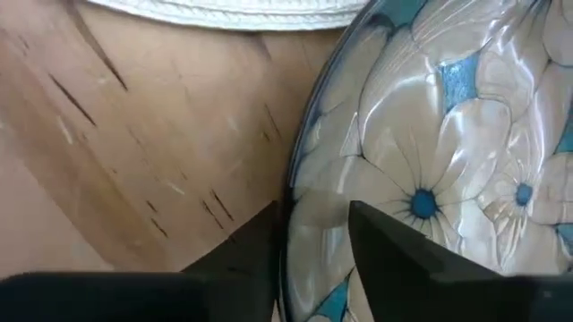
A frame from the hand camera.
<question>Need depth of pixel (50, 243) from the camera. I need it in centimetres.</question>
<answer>about 8.1 cm</answer>
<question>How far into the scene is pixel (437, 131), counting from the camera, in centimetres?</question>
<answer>about 11.6 cm</answer>
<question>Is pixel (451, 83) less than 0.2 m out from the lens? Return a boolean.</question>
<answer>true</answer>
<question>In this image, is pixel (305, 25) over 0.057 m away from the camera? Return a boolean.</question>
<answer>true</answer>
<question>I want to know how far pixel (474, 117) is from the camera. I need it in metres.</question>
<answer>about 0.121 m</answer>
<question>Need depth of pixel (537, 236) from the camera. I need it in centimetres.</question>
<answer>about 14.6 cm</answer>
